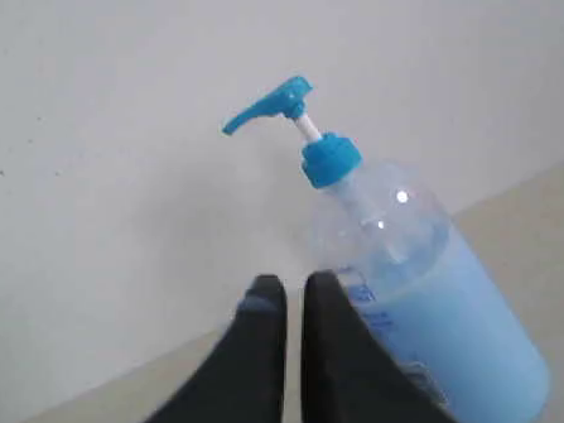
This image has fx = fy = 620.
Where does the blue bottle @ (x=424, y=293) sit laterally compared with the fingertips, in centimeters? 7.3cm right
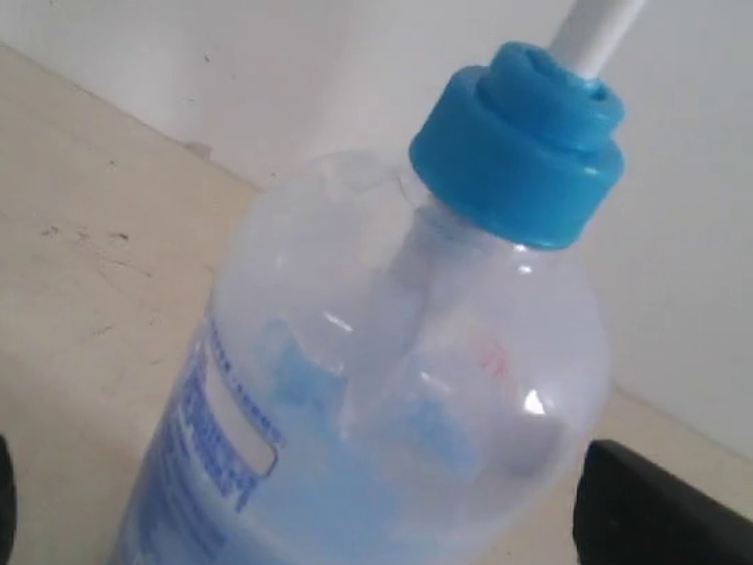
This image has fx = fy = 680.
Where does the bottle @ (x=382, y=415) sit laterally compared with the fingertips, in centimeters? 1.3cm right
